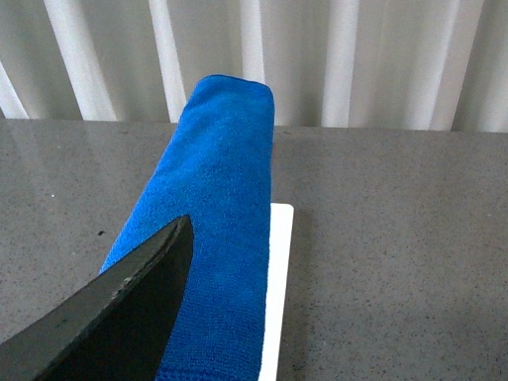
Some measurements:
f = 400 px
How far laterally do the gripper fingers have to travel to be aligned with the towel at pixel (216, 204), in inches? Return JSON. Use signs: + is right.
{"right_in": -2.9}
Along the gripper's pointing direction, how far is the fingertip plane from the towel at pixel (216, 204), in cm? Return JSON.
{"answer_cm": 13.1}
